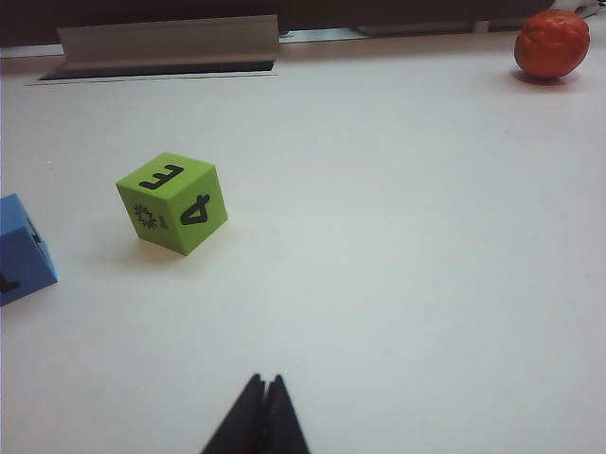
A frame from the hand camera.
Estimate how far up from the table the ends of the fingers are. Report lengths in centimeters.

11.8

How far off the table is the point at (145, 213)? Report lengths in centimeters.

3.0

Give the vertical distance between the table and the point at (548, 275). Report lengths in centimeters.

0.0

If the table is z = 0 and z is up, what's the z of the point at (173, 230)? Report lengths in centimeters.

2.3

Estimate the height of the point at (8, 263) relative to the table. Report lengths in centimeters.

2.9

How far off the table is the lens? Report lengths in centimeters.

20.5

